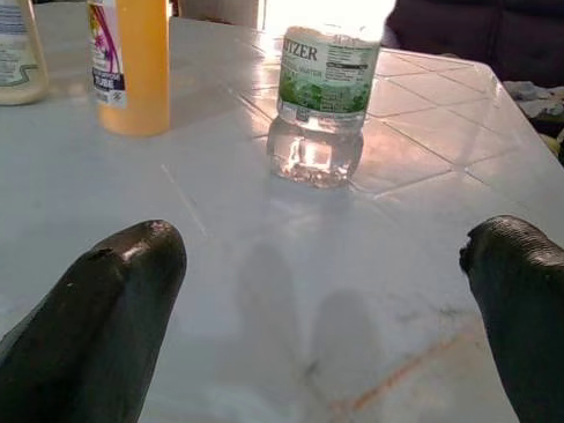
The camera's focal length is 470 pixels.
<question>what's the real distance the spot at (x=146, y=45) to the spot at (x=250, y=195)
Use a full sentence.</question>
<answer>In the real scene, the spot at (x=146, y=45) and the spot at (x=250, y=195) are separated by 12.5 centimeters, point to point.</answer>
<question>Is the spot at (x=427, y=350) nearer to the camera than the spot at (x=67, y=170), or the other way round? Use a full sentence.</question>
<answer>Measured from the camera, the closer of the spot at (x=67, y=170) and the spot at (x=427, y=350) is the spot at (x=427, y=350).</answer>
<question>When you look at this picture and think about how far things are from the camera, which would you say is nearer, the spot at (x=308, y=406) or the spot at (x=346, y=291)? Use a full sentence.</question>
<answer>Comparing the spot at (x=308, y=406) and the spot at (x=346, y=291), the smaller distance from the camera belongs to the spot at (x=308, y=406).</answer>
<question>What is the distance between the camera and the spot at (x=250, y=195)? Use a full sentence.</question>
<answer>The distance from the camera to the spot at (x=250, y=195) comes out to 29.1 centimeters.</answer>
<question>depth from camera for the spot at (x=146, y=45)
Use a full sentence.</question>
<answer>The spot at (x=146, y=45) is at a depth of 31.3 centimeters.</answer>
<question>From this vantage point, how far off is the spot at (x=271, y=205)? Use a full sentence.</question>
<answer>From where the picture was taken, the spot at (x=271, y=205) is about 28.4 centimeters away.</answer>
